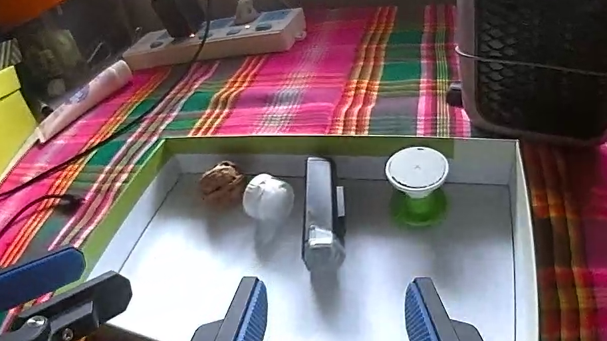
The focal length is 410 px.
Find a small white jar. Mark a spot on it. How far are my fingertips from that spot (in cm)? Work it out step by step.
Where the fingertips would meet: at (335, 297), depth ≈ 12.9 cm
Small white jar: at (267, 199), depth ≈ 23.4 cm
Ahead = object depth - fingertip depth = 23.4 - 12.9 = 10.5 cm
Right of the fingertips ≈ -3.8 cm
Down from the fingertips ≈ -2.8 cm
Total distance = sqrt(ahead^2 + right^2 + down^2) = sqrt(10.5^2 + (-3.8)^2 + (-2.8)^2) = 11.5 cm
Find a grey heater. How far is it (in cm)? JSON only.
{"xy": [546, 42], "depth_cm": 20.5}
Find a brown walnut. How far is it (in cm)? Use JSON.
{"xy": [221, 181], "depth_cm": 25.1}
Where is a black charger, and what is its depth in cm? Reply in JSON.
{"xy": [179, 8], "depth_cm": 44.5}
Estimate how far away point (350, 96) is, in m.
0.342
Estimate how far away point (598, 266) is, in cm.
18.4
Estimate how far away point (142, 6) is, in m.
0.605
